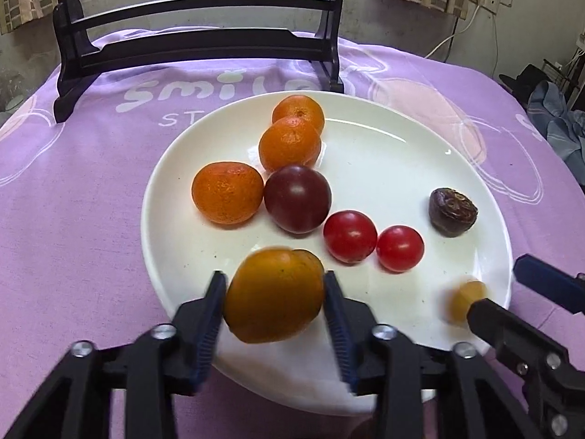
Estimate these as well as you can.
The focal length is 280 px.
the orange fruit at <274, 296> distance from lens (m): 0.10
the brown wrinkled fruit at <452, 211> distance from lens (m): 0.17
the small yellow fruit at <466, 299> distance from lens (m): 0.13
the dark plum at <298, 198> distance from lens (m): 0.16
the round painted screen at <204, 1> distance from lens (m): 0.25
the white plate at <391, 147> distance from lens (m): 0.24
